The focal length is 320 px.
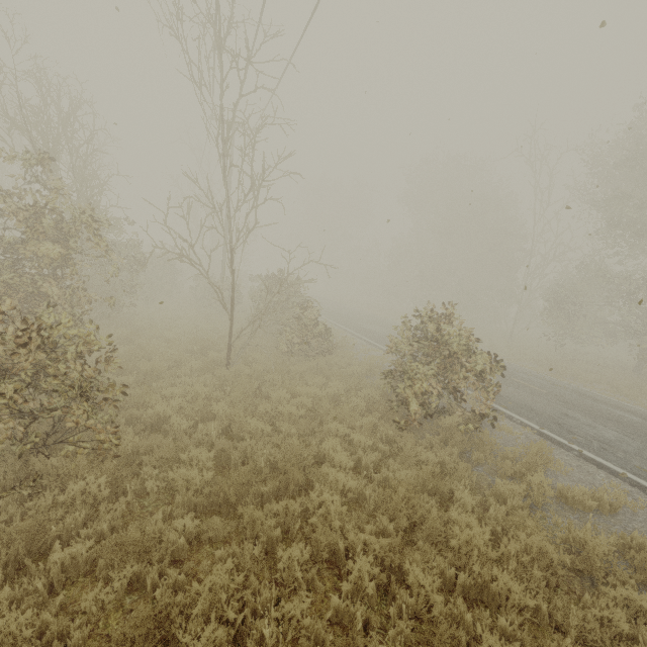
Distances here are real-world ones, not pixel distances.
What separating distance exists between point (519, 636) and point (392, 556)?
1.53 metres

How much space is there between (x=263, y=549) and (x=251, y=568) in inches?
11.5

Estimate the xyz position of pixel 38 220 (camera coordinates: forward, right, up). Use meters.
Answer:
(7.25, -6.37, 2.30)

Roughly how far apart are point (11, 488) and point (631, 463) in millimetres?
12605

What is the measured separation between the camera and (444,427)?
26.8ft

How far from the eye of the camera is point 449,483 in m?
6.29

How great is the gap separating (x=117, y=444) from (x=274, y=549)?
295 cm

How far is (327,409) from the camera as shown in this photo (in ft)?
27.6

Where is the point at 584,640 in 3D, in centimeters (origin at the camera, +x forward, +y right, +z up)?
(395, 319, -387)

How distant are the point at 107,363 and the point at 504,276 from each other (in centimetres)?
3256

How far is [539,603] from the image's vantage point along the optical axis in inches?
150

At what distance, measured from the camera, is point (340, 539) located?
4.50 m

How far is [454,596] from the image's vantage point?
13.1 feet

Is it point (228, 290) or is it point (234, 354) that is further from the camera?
point (228, 290)

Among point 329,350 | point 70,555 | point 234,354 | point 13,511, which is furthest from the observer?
point 329,350

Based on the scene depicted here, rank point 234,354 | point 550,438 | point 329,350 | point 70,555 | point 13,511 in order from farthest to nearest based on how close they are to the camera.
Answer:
1. point 329,350
2. point 234,354
3. point 550,438
4. point 13,511
5. point 70,555

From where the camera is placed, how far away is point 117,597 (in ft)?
11.9

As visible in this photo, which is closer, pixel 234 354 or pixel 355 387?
pixel 355 387

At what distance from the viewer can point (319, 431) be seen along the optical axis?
809cm

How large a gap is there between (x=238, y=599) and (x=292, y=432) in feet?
11.4

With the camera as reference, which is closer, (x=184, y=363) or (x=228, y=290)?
(x=184, y=363)
